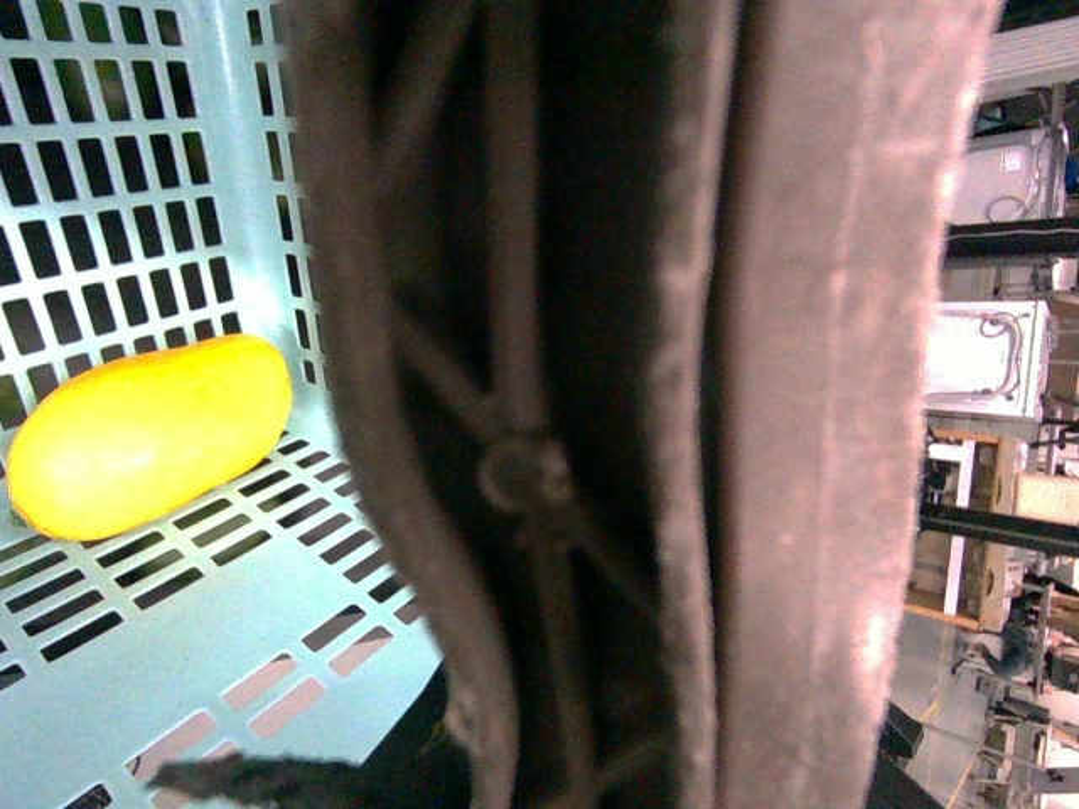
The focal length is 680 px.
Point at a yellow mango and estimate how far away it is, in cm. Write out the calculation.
Position in the image: (155, 428)
Opposite edges: (116, 360), (180, 504)
Apparent size = √((180 − 116)² + (504 − 360)²) = 158 px
Real size ≈ 6.2 cm
Distance = focal length × real size ÷ apparent size = 680 × 6.2 ÷ 158 = 26.7 cm
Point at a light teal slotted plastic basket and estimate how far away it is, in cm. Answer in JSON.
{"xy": [248, 624], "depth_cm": 23.7}
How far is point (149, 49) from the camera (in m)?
0.252
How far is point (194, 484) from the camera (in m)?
0.273
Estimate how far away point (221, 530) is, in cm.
27.0
